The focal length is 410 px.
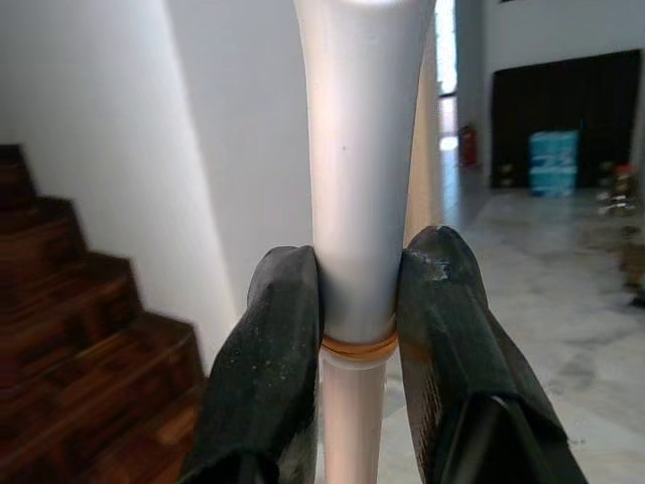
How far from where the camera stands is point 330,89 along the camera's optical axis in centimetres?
7.1

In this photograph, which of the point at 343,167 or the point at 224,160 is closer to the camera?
the point at 343,167

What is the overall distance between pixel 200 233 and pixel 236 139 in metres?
0.219

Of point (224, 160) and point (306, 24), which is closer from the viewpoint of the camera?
point (306, 24)

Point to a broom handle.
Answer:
[355, 182]

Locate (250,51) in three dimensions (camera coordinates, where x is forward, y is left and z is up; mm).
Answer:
(898, 166, 415)

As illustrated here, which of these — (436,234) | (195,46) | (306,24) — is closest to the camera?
(306,24)

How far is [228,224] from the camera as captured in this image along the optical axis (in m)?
0.878

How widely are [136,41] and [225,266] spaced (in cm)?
48.7

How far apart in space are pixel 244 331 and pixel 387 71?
0.049 m

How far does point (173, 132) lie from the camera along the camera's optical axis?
0.836 meters

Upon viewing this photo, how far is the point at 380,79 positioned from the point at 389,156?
1.4 centimetres

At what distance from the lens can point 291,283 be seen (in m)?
0.076

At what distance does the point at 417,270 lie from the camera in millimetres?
86

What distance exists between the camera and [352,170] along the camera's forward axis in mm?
76

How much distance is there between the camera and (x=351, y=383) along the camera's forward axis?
0.349 ft

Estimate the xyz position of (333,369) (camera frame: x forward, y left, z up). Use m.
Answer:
(0.104, -0.002, -0.033)

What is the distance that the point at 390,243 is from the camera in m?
0.085
